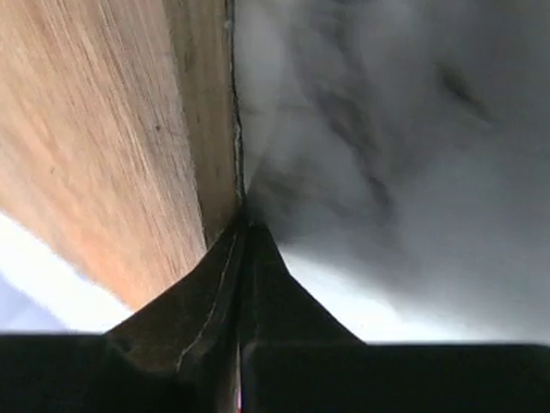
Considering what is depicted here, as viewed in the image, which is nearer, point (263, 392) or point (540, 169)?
point (263, 392)

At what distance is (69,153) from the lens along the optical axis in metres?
0.158

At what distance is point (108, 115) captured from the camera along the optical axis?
0.125 meters

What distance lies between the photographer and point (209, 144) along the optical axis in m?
0.116

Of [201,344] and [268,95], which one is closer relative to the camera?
[201,344]

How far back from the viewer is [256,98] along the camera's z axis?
11.0cm

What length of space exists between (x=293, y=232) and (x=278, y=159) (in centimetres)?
2.6

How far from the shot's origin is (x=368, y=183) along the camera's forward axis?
0.109m

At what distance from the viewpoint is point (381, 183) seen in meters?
0.107

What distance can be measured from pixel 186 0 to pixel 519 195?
0.191 ft

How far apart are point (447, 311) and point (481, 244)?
28 mm

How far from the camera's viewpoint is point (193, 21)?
9.1 centimetres

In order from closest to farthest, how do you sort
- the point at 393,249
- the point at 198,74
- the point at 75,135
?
the point at 198,74 → the point at 393,249 → the point at 75,135

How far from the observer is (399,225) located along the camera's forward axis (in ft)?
0.372

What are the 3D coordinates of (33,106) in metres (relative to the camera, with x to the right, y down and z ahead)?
(-0.063, -0.026, 0.150)

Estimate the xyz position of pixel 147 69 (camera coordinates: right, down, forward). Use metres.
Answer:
(-0.022, -0.024, 0.100)

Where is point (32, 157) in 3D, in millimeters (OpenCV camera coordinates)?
(-77, -15, 183)

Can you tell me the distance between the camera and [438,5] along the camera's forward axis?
0.237 ft

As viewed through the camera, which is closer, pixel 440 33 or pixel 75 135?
pixel 440 33

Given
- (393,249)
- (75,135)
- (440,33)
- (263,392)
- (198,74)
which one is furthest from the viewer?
(75,135)

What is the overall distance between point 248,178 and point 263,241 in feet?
0.057

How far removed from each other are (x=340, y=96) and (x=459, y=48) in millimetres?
25

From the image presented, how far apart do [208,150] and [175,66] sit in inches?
1.03
